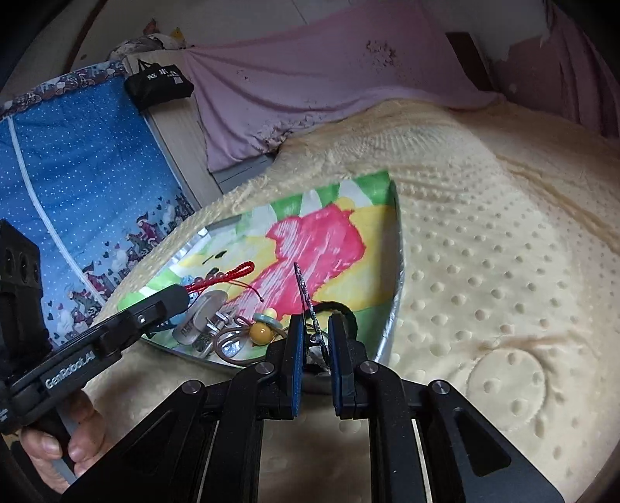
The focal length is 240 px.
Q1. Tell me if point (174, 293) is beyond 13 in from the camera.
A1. No.

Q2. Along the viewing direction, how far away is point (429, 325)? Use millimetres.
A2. About 134 mm.

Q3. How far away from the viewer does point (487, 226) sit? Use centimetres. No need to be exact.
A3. About 17 cm.

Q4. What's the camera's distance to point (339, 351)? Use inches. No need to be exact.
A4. About 3 in.

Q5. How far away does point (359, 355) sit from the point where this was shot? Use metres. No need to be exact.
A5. About 0.09 m.

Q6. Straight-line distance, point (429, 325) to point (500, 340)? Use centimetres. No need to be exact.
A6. About 5 cm.

